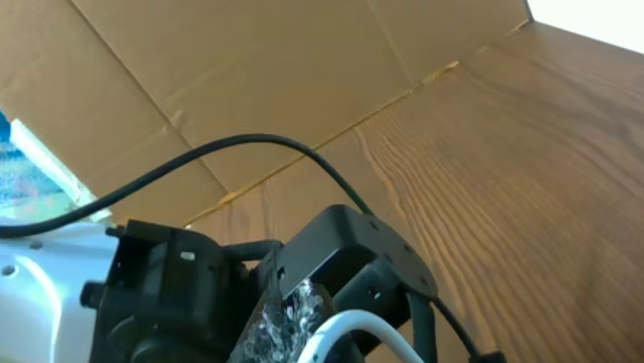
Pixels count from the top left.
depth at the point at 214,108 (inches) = 31.1
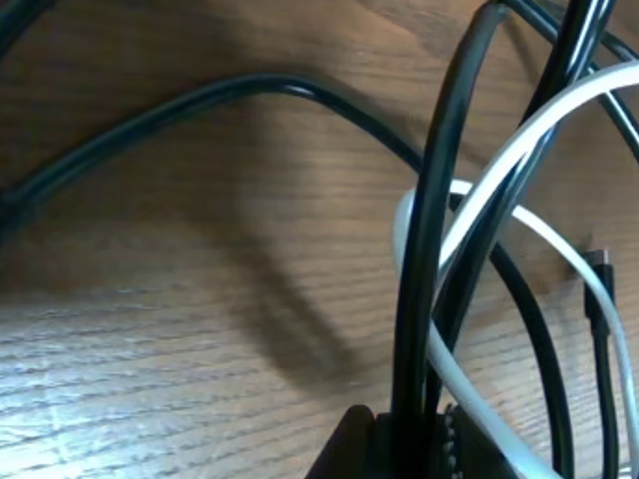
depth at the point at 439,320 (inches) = 3.9
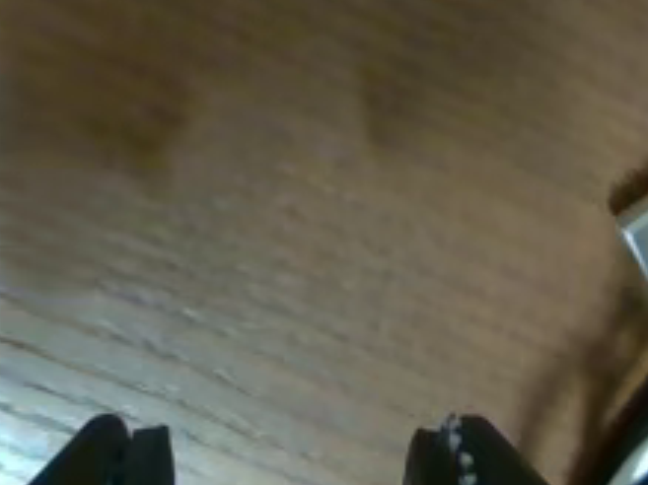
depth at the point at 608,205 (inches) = 5.7
